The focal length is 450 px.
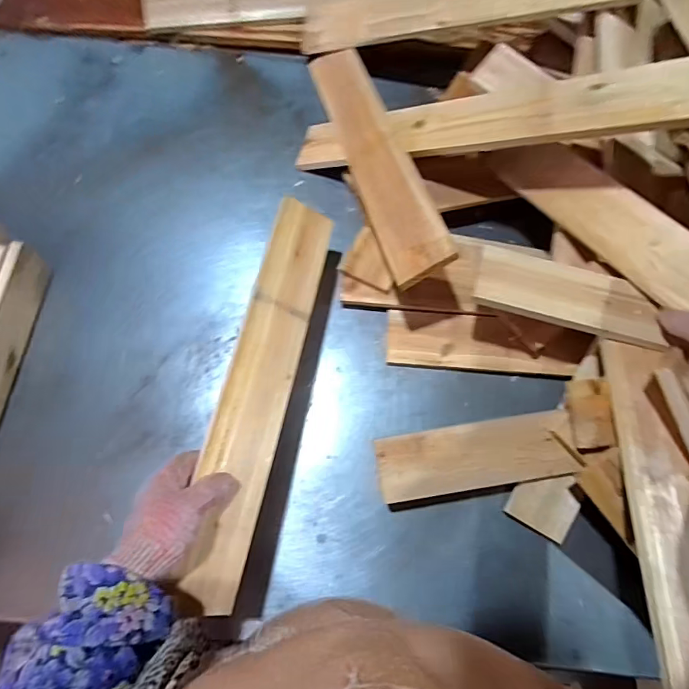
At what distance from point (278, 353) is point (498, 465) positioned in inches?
12.25

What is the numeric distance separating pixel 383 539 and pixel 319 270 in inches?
14.45

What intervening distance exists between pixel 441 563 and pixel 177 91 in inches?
33.61

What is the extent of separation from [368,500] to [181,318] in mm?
376

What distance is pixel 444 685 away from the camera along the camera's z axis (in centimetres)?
24.1

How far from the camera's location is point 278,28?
0.750 metres

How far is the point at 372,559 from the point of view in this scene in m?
0.592

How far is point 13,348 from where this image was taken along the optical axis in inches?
24.38

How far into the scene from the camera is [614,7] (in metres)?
0.588

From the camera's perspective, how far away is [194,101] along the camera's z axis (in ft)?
2.542

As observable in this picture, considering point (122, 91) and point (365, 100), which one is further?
point (122, 91)

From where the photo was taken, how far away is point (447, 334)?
64.6 cm

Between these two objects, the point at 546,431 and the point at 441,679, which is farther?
the point at 546,431

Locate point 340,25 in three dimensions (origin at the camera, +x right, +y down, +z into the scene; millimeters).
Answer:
(-7, -509, 714)

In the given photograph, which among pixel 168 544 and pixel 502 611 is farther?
pixel 502 611

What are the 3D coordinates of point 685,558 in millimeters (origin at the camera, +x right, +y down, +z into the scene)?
(341, 215, 449)

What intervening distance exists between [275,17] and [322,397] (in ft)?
2.097

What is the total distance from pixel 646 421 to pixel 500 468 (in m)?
0.171

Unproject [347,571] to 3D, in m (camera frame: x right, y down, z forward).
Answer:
(0.003, 0.297, 0.586)

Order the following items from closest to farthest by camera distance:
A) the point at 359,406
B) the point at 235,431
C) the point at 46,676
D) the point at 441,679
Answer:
the point at 441,679
the point at 46,676
the point at 235,431
the point at 359,406

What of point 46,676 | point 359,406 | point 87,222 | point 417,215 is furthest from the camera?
point 87,222

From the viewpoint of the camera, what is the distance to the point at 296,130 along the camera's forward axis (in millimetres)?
755

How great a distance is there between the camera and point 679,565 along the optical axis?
0.447 meters
